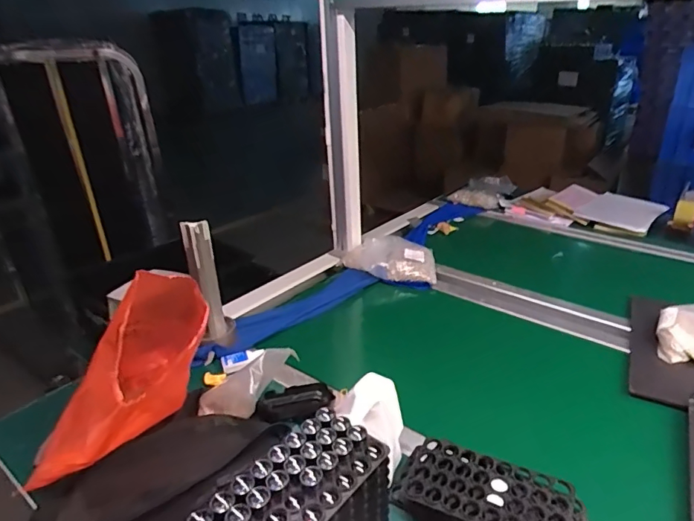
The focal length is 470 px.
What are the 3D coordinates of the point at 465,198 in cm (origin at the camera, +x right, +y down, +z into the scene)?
(41.0, -21.4, 157.8)

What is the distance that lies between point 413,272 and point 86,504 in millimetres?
748

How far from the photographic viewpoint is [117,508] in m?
0.595

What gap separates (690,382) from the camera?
0.752 metres

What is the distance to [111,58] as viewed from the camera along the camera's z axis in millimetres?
1524

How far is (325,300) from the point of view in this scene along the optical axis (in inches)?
41.39

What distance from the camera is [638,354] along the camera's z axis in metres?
0.826

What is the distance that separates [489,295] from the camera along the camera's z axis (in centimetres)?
106.9

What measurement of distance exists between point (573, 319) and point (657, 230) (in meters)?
0.650

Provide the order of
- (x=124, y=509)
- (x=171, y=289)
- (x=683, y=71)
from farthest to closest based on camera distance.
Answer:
(x=683, y=71)
(x=171, y=289)
(x=124, y=509)

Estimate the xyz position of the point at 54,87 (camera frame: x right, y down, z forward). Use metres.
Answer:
(-1.032, -0.616, 1.774)

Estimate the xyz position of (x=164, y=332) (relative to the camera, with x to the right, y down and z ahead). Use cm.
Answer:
(-27.6, 11.0, 74.6)

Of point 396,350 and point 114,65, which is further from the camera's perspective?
point 114,65

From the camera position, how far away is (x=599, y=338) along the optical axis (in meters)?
0.885

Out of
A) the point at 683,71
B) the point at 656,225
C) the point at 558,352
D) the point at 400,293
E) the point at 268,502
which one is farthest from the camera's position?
the point at 683,71

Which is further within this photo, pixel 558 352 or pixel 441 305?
pixel 441 305

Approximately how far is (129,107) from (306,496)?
1.681 meters

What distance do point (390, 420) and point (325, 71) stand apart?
86.4 cm

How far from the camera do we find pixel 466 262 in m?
1.361

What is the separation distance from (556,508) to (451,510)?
12.2 cm

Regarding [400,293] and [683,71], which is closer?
[400,293]

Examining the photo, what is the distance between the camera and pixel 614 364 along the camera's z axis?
80.6 centimetres

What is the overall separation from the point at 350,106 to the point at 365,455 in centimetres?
91.3
